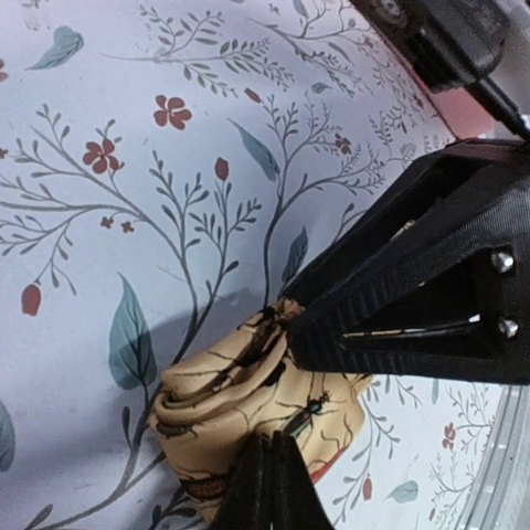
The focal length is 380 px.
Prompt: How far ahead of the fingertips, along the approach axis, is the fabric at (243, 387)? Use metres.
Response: I'd say 0.006 metres.

